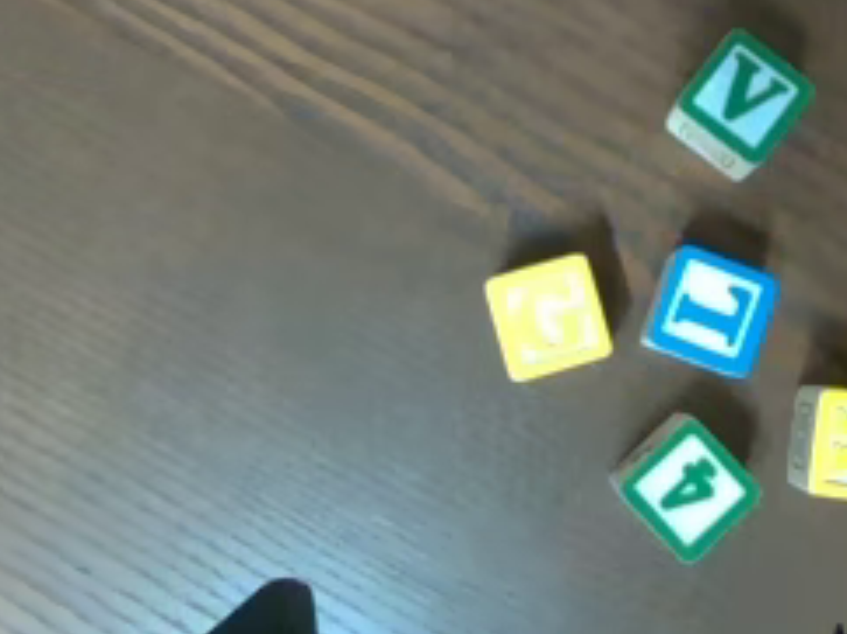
1. How far is the blue-faced cube located at (715,295) from me, looking through this camera, in mm? A rough figure will do. Answer in JSON.
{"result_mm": 323}
2. I'm wondering whether the yellow cube located at (544,299) is less wide than 60 millimetres. Answer in JSON.
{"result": true}
3. Looking at the blue-faced cube located at (715,295), how wide is it, in mm? A rough figure will do. Answer in JSON.
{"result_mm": 31}
4. I want to know how far the blue-faced cube located at (715,295) is from the yellow cube located at (544,299). Answer in mm. A rough figure will do. Answer in JSON.
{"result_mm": 49}
5. What's the z-distance of the yellow cube located at (544,299) from the camera, in mm? A rough figure will do. Answer in JSON.
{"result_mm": 322}
